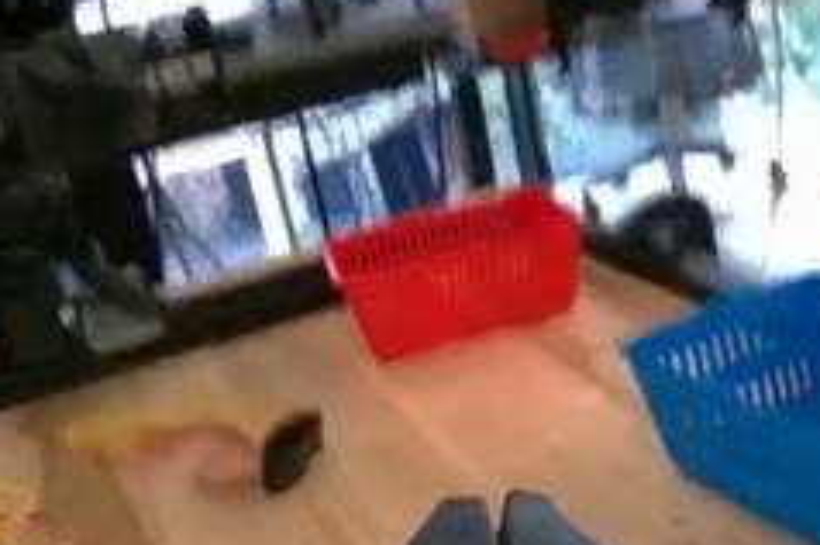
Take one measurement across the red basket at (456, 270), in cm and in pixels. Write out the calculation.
Real span: about 13.6 cm
Opposite edges: (350, 300), (576, 240)
Apparent span = sqrt((576 - 350)^2 + (300 - 240)^2) = 234 px
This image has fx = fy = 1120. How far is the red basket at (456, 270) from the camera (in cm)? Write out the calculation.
Distance from the camera = focal length * real span / apparent span = 1120 * 13.6 / 234 = 65.1 cm
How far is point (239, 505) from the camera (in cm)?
53.1
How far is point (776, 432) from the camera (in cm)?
38.7
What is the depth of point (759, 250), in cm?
317.8
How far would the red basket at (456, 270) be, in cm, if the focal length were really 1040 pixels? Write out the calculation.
Distance from the camera = focal length * real span / apparent span = 1040 * 13.6 / 234 = 60.4 cm
